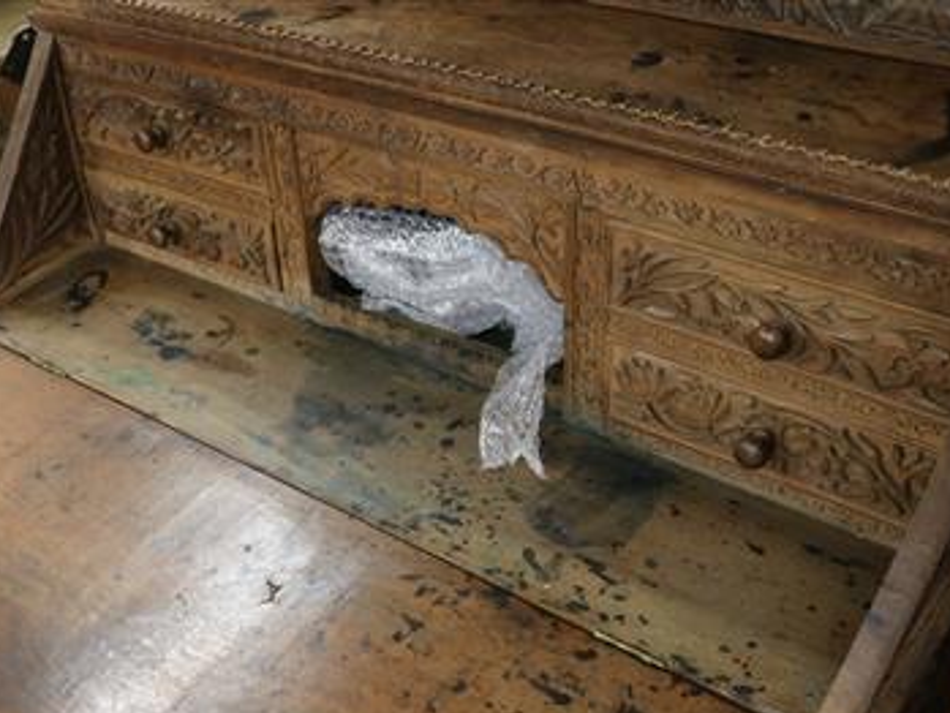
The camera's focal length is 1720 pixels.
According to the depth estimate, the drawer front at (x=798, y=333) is 4 feet from the camera.
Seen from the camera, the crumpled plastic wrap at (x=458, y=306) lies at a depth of 5 feet.
